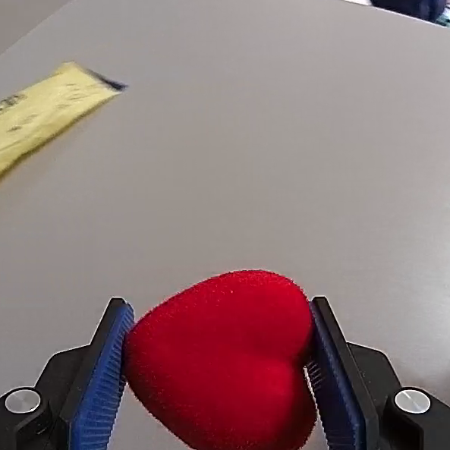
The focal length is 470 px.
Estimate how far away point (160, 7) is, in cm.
38.6
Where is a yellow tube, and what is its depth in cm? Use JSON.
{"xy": [26, 120], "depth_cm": 25.7}
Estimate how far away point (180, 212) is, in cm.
23.9
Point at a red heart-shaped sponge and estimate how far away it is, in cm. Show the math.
Location: (215, 360)
Edges: (124, 373), (302, 366)
Apparent span = √((302 − 124)² + (373 − 366)²) = 178 px
True span ≈ 4.1 cm
Depth = focal length × true span / apparent span = 470 × 4.1 / 178 = 10.8 cm
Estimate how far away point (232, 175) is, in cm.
25.4
